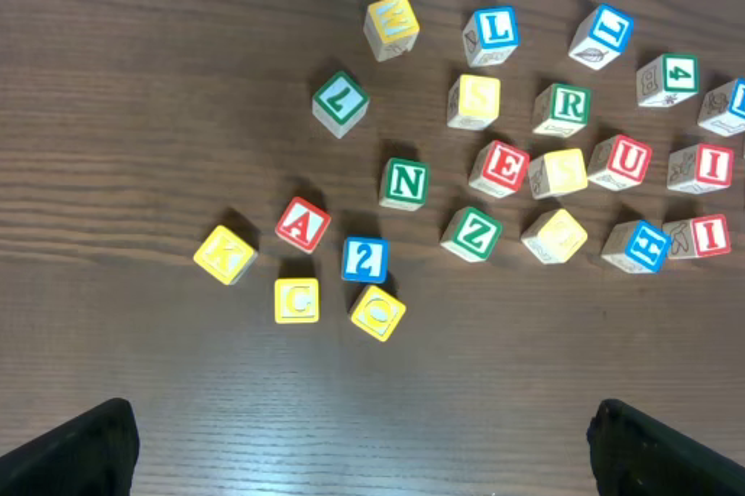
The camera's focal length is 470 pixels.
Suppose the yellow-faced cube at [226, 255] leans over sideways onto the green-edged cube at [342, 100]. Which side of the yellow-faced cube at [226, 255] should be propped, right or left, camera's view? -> right
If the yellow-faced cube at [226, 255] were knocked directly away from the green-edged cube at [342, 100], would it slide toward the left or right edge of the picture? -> left
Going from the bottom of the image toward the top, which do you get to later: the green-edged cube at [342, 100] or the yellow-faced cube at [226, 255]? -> the green-edged cube
